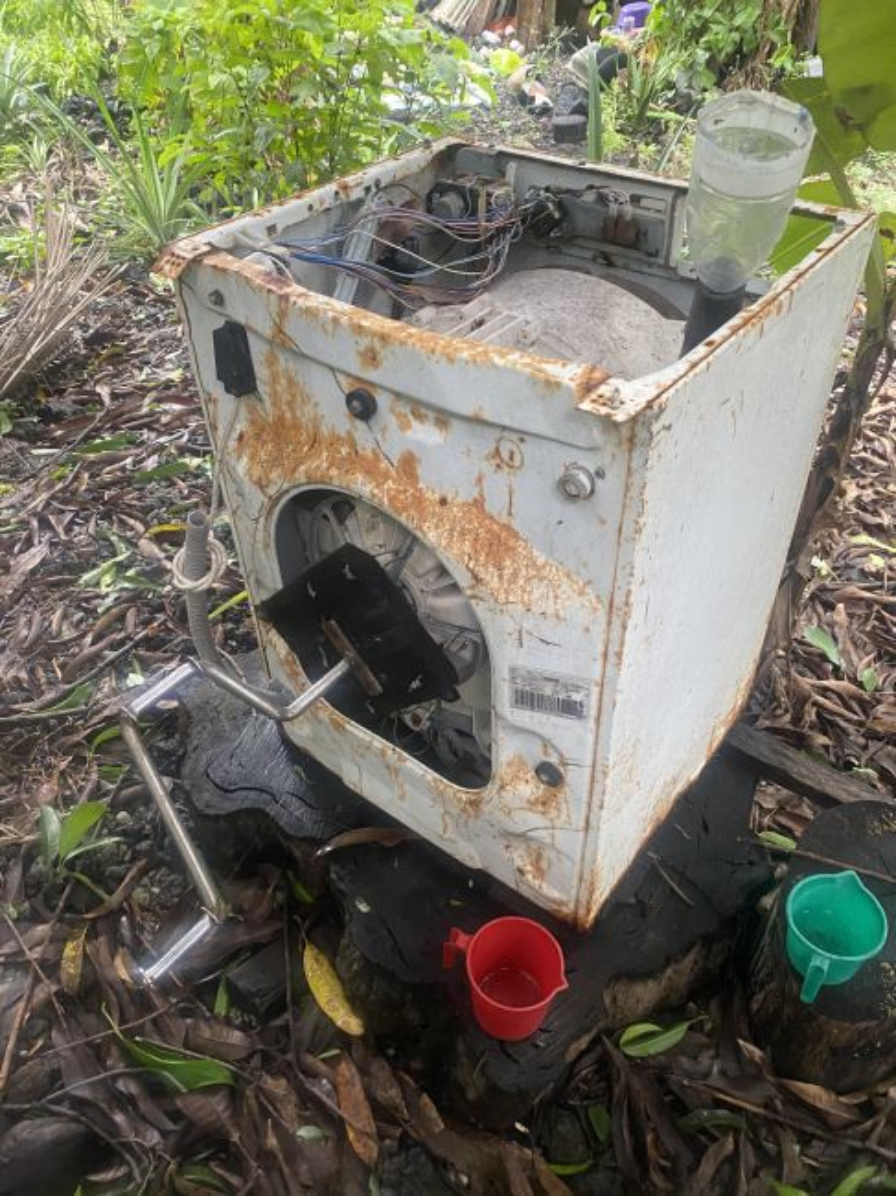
Operator: quick q: the washing machine side panel at (707,545) farther from cam than the red plastic cup at (508,974)? Answer yes or no.
Robot: No
Operator: what is distance of the metal rod at (172,817) to the camera
No need to be exact.
Robot: 154 cm
Operator: Camera distance of the grey flexible hose at (199,595)? No need to be exact.
Robot: 150 cm
Operator: Please give distance of the washing machine side panel at (707,545) from point (337,437). No need to be exact.
Robot: 39 cm
Operator: Looking at this photo, is point (766,701) or point (54,865) farther from where the picture was taken?
Robot: Point (766,701)
Operator: Tell me how far into the scene point (536,827) sits, measured from the camera. No need to be exact.
Robot: 144 cm
